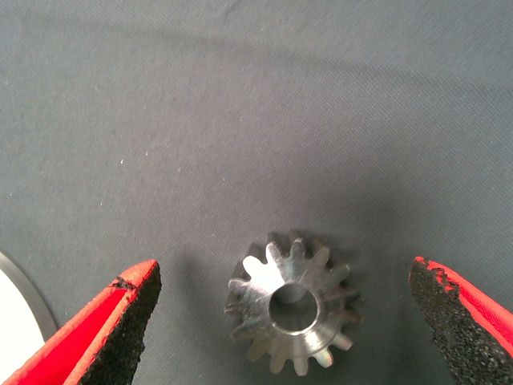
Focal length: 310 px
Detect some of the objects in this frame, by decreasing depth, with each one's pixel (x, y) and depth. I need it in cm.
- white round object: [26, 322], 11.4 cm
- silver metal gear: [292, 306], 11.1 cm

